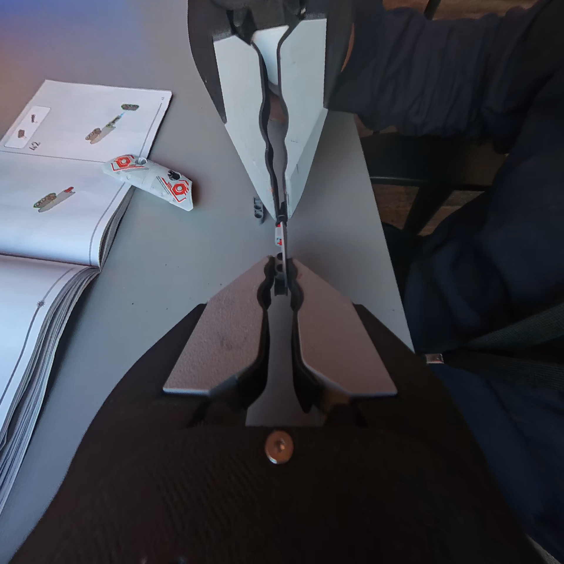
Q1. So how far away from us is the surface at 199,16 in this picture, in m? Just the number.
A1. 0.131

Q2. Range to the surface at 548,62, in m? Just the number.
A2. 0.196

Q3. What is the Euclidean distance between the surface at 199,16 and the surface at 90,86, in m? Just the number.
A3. 0.188

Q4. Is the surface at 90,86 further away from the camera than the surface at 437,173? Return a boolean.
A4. False

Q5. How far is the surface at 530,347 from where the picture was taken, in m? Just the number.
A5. 0.162

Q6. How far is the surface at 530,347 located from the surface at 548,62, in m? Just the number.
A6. 0.235

